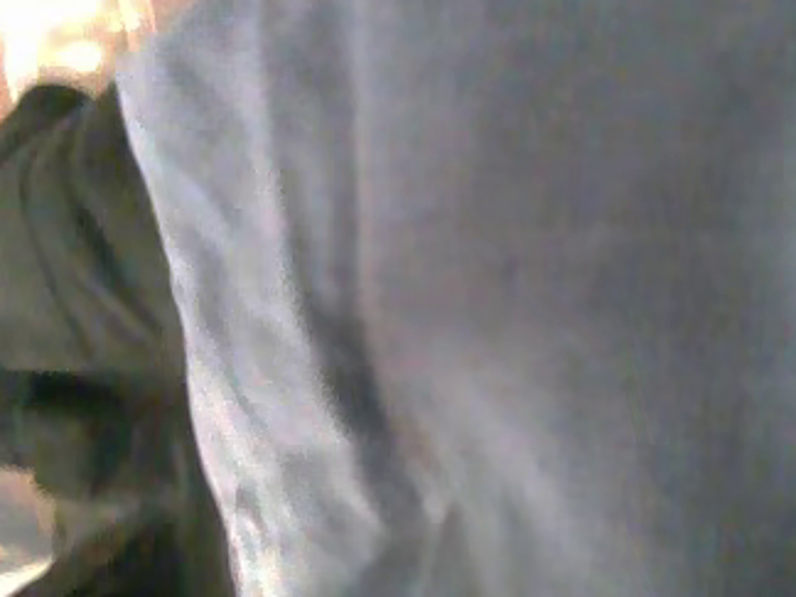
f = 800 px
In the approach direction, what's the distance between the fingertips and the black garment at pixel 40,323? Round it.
Approx. 0.10 meters.

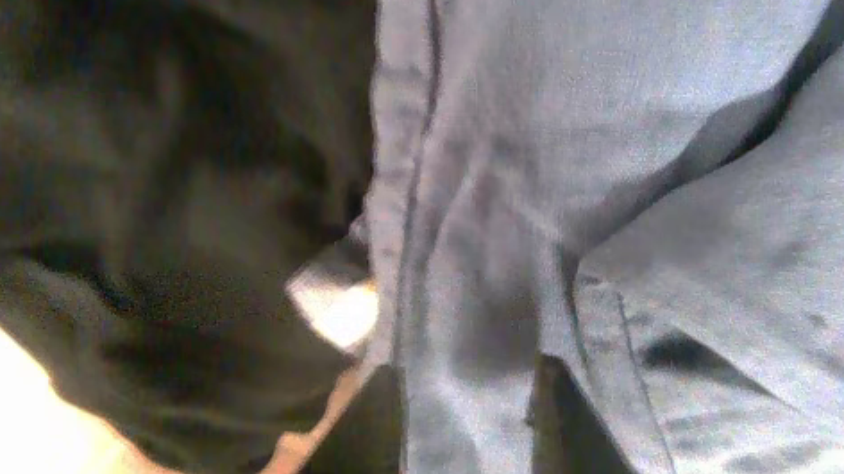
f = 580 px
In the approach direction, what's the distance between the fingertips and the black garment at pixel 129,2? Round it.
Approx. 0.07 meters.

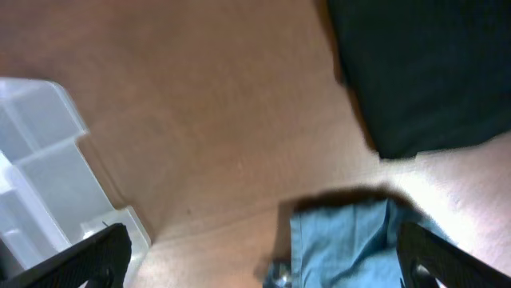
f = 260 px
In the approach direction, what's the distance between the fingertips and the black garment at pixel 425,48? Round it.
Approx. 0.17 meters.

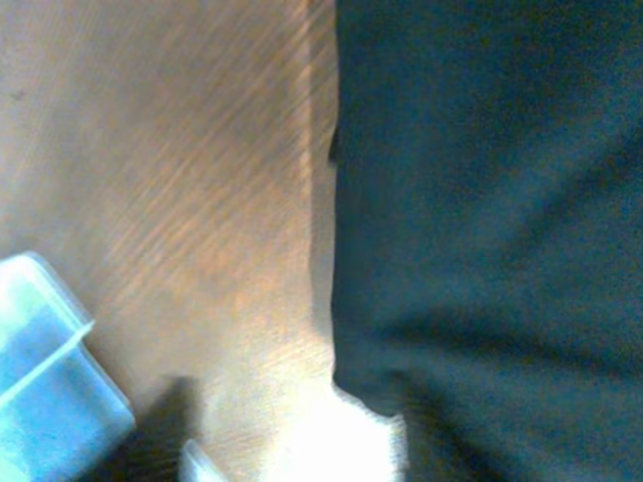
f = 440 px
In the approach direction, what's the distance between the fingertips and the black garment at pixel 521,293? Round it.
Approx. 0.05 meters.

